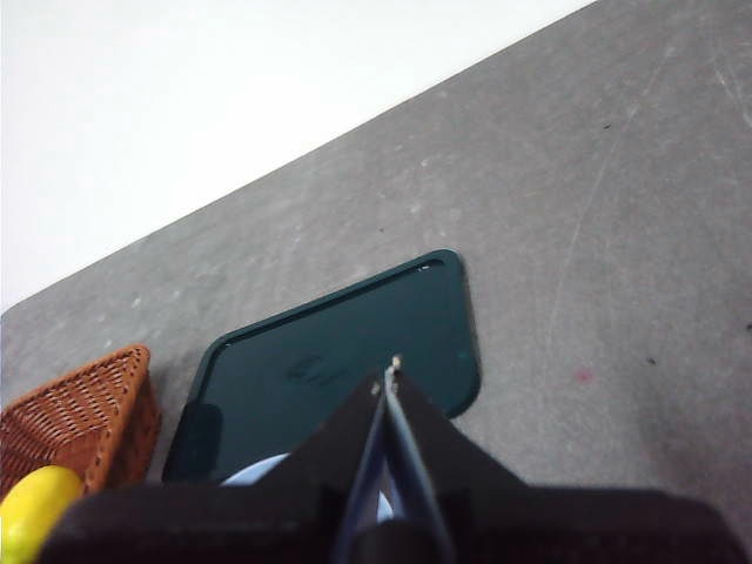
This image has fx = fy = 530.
Query: how far is the tray at pixel (341,353) off the gripper centerline, left or right?
a. 3.5 cm to the right b. 3.5 cm to the left
Result: b
Query: how far is the lemon at pixel (37,511) off the gripper centerline, left or right?
a. 24.9 cm to the left b. 24.9 cm to the right
Result: a
Query: Along the direction of approach, how far does the lemon at pixel (37,511) lie ahead of the tips?
a. 11.7 cm b. 18.8 cm
Result: b
Query: Tool tip moves 48 cm along its heading. Still short of the tray at pixel (341,353) afterwards?
a. No b. Yes
Result: a
